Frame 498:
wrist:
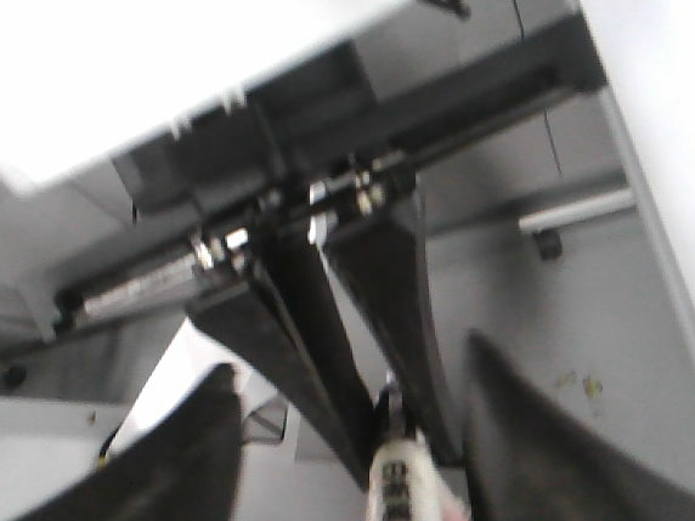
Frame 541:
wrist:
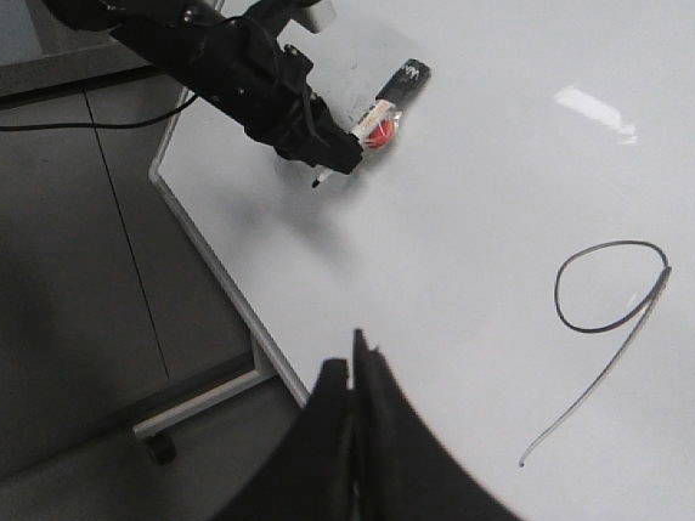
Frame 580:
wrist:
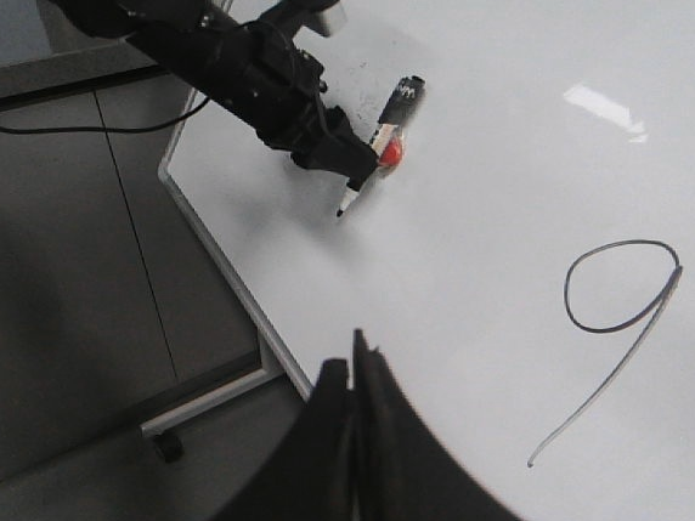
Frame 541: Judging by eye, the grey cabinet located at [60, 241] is 0.93 m from the camera.
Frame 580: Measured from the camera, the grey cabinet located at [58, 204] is 0.89 m away.
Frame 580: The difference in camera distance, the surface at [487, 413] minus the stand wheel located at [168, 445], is -0.84 m.
